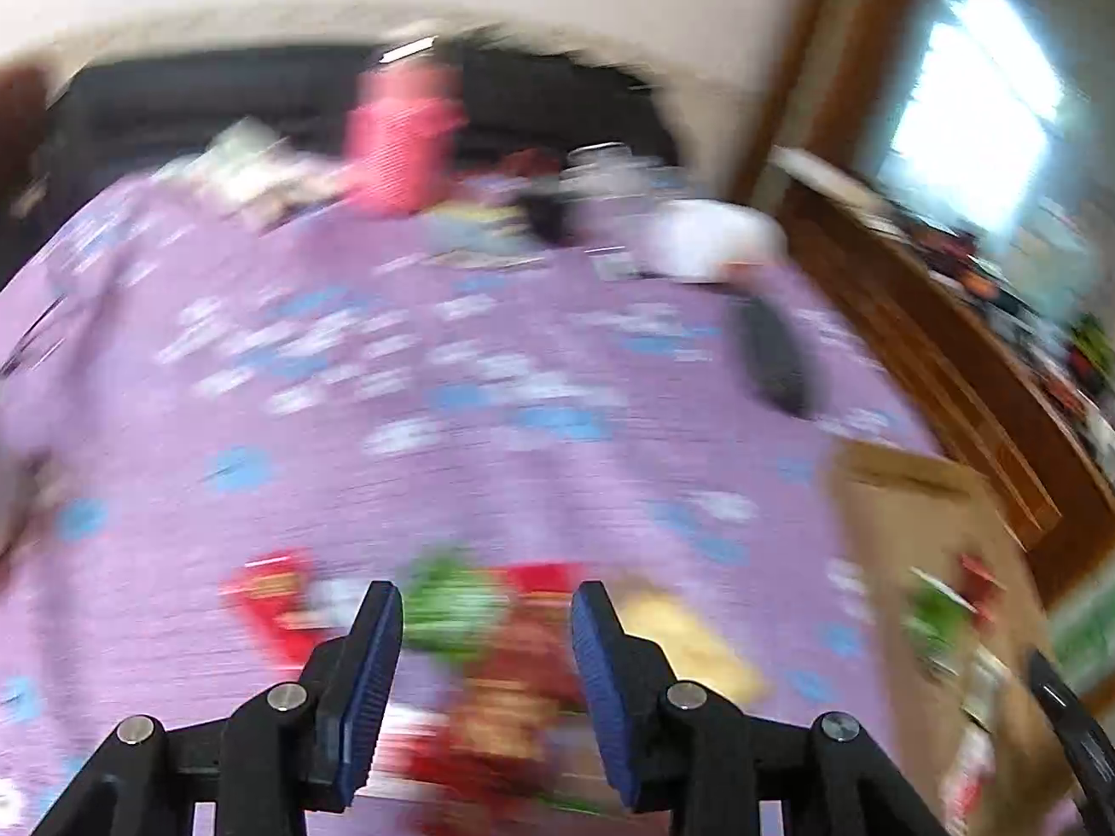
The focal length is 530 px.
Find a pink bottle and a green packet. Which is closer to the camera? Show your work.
Pink bottle: pixel (407, 113), depth ≈ 38.6 cm
Green packet: pixel (455, 601), depth ≈ 19.4 cm
Comparison: 19.4 < 38.6
Answer: green packet
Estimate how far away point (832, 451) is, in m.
0.35
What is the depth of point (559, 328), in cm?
37.2
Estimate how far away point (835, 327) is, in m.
0.51
